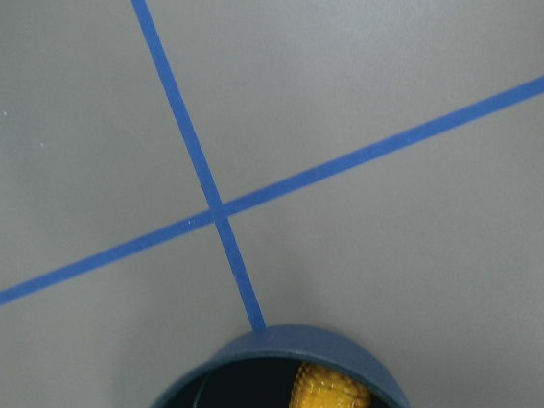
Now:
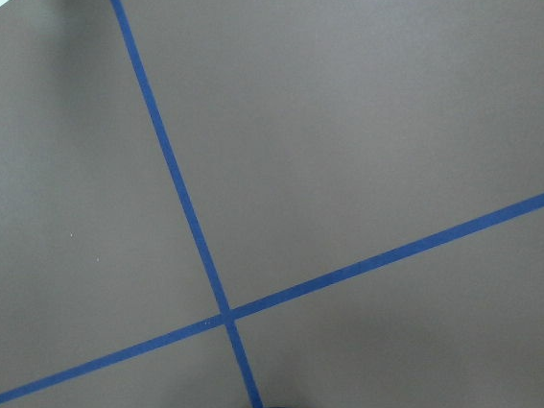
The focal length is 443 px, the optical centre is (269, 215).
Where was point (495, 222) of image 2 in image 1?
out of view
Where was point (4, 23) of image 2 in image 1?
out of view
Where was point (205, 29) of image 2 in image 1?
out of view
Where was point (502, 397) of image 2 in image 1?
out of view
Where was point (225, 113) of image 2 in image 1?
out of view
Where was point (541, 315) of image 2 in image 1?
out of view
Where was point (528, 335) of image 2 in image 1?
out of view
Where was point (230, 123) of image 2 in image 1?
out of view
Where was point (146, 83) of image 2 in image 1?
out of view
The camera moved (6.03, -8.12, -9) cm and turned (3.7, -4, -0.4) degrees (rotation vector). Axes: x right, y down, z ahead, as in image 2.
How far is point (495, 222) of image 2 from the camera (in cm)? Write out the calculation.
In image 1: out of view, so can't triangulate
Depth by eye ≈ 36.4 cm
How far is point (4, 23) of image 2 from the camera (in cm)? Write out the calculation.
In image 1: out of view, so can't triangulate
Depth by eye ≈ 50.6 cm
